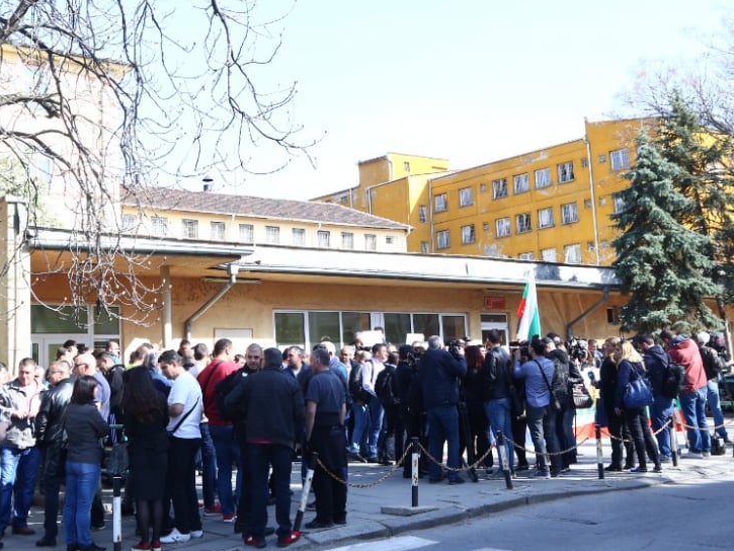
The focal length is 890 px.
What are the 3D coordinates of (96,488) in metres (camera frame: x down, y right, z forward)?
(2.17, -2.75, 8.97)

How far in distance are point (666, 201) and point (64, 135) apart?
951 inches

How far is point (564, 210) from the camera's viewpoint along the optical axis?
6100cm

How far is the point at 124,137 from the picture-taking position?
10.3 meters

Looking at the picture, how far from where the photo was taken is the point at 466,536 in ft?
29.8

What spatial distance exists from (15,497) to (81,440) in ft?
7.10

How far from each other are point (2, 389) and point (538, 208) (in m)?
55.6

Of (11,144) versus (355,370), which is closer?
(11,144)

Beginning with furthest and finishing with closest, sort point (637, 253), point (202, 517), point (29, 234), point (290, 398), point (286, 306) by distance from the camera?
1. point (637, 253)
2. point (286, 306)
3. point (29, 234)
4. point (202, 517)
5. point (290, 398)

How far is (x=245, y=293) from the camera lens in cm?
2033

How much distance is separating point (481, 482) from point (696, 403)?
169 inches

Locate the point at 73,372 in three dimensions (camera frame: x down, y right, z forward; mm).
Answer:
(1128, -3421, 10244)

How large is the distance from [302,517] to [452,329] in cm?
1615

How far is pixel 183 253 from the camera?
16354 millimetres

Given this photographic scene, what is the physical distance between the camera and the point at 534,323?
21.2 m

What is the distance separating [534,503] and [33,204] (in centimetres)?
789

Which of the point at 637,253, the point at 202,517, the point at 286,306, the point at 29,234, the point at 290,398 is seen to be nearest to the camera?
the point at 290,398

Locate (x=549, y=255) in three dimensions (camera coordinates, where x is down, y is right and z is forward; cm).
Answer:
(-137, 1261, 6244)

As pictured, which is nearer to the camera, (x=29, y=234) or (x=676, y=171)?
(x=29, y=234)

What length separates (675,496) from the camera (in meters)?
10.9

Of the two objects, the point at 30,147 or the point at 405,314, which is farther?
the point at 405,314

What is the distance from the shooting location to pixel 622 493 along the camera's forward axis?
1138cm

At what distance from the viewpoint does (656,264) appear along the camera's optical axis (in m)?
29.5
